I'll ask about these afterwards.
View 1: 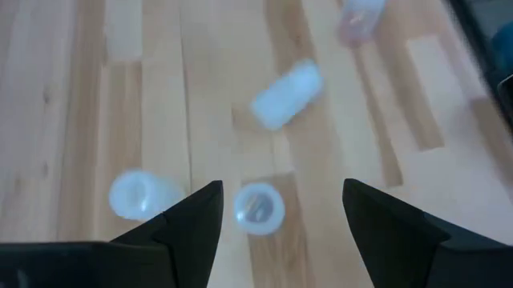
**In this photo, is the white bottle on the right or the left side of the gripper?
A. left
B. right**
A.

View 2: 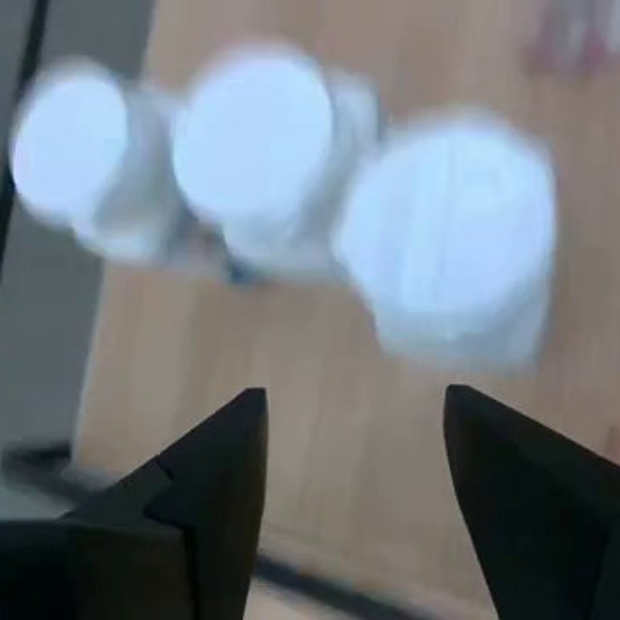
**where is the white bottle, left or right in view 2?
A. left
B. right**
B.

